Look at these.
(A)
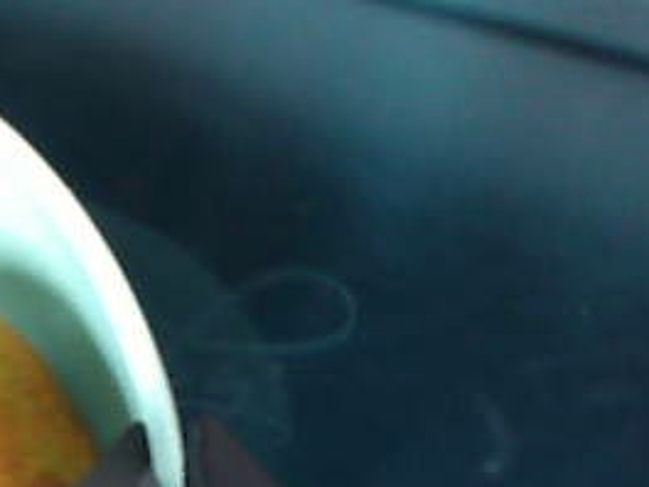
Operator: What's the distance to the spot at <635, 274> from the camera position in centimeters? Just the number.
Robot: 17.1
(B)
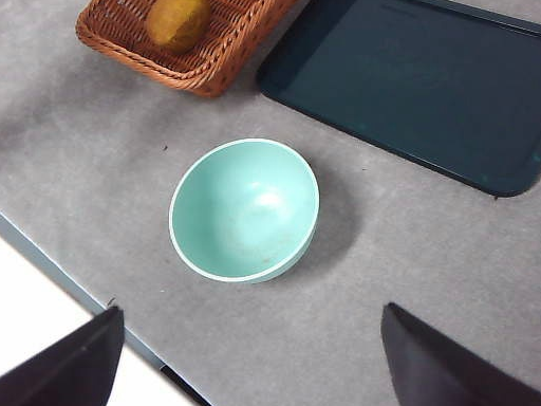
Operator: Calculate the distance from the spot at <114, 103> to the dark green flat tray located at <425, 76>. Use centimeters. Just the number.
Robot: 32.3
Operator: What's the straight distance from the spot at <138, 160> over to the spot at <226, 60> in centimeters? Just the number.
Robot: 13.6
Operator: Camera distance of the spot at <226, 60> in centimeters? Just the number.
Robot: 43.0
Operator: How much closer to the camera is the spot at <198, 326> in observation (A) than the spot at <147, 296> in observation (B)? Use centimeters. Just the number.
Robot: 24.1
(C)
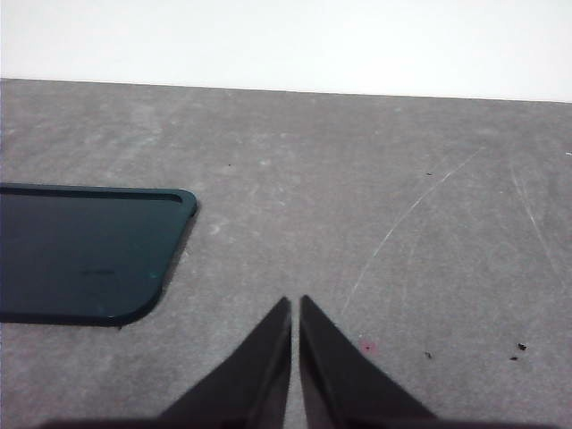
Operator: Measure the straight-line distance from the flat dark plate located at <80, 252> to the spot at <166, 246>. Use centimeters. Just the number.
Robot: 6.4
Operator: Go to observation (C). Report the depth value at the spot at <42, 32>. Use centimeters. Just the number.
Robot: 65.6
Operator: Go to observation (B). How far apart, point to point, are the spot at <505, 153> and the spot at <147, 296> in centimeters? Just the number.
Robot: 31.8
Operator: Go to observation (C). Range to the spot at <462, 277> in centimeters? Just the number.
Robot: 31.0
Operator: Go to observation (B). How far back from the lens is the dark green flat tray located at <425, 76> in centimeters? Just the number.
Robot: 43.3
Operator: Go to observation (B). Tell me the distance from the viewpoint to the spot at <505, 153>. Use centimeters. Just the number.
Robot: 38.4
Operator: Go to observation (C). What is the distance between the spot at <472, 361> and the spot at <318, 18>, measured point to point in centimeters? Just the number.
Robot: 54.6
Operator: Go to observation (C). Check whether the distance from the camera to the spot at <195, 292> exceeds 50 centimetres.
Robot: no
